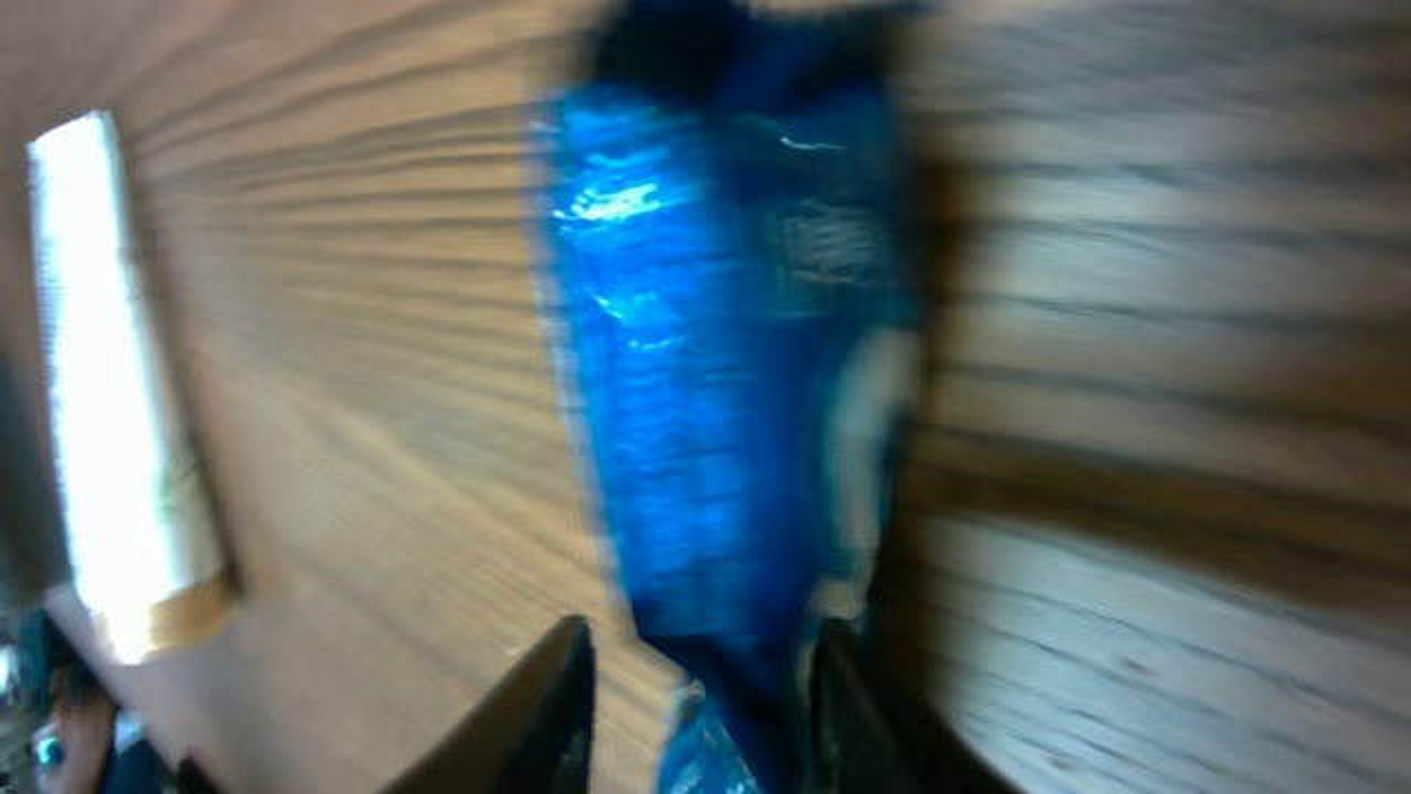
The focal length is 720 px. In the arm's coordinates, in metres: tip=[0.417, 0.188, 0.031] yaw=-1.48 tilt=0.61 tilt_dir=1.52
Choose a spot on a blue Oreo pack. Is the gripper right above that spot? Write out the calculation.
Blue Oreo pack: at (733, 318)
Going straight down, the gripper lands at: (697, 656)
Gap right in the image ≈ 0.002 m
Gap up in the image ≈ 0.046 m
Image right, in the arm's axes = (cos(yaw), sin(yaw)) = (cos(-1.48), sin(-1.48)) = (0.091, -0.996)
Image up, in the arm's axes = (-sin(yaw), cos(yaw)) = (0.996, 0.091)
Move = gap right × image right + gap up × image up = 0.002 × (0.091, -0.996) + 0.046 × (0.996, 0.091) = (0.046, 0.002) m
Goal = tip + move = (0.417, 0.188) + (0.046, 0.002) = (0.463, 0.190) m
Length of the move = √(0.046² + 0.002²) = 0.046 m
Lined up (within 0.02 m)? 0.046 ≥ 0.02, so no
